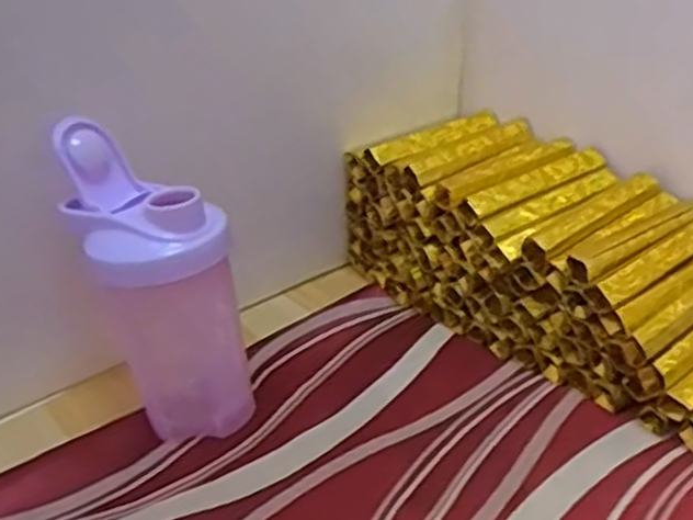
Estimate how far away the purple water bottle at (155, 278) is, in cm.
53.2
